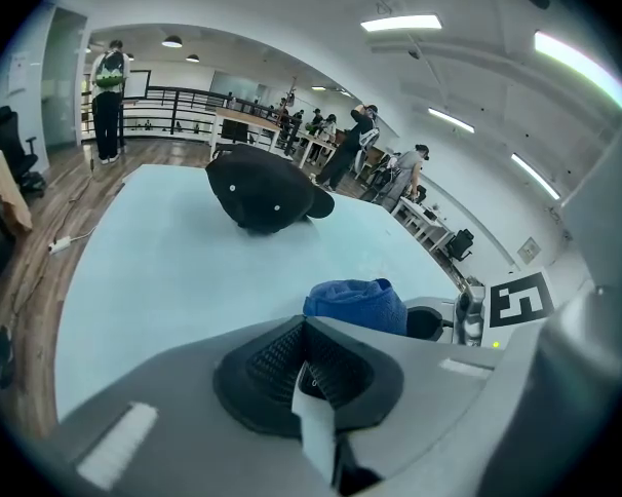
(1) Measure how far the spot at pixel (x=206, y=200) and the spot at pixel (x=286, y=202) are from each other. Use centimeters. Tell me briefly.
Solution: About 20.8 cm apart.
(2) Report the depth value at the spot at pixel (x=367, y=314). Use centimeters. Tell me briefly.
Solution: 14.7 cm, roughly.
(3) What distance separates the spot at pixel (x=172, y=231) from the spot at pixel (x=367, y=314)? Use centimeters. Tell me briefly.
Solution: That's roughly 32.2 cm.
